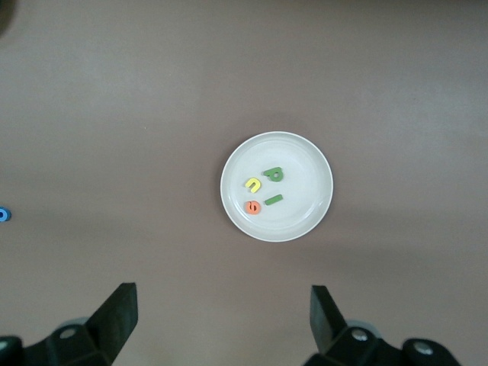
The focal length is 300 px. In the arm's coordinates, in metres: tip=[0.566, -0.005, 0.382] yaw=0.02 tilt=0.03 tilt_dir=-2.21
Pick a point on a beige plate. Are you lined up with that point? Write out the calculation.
Beige plate: pixel (305, 167)
Spot straight below the gripper: (241, 187)
Offset right in the image ≈ 0.115 m
Offset up in the image ≈ 0.037 m
Image right, in the arm's axes = (cos(yaw), sin(yaw)) = (cos(0.02), sin(0.02)) = (1.000, 0.020)
Image up, in the arm's axes = (-sin(yaw), cos(yaw)) = (-0.020, 1.000)
Move = offset right × image right + offset up × image up = 0.115 × (1.000, 0.020) + 0.037 × (-0.020, 1.000) = (0.114, 0.039) m
Target = tip + move = (0.566, -0.005) + (0.114, 0.039) = (0.680, 0.034) m
Distance to move = √(0.114² + 0.039²) = 0.120 m
Lined up (within 0.02 m)? 0.120 ≥ 0.02, so no
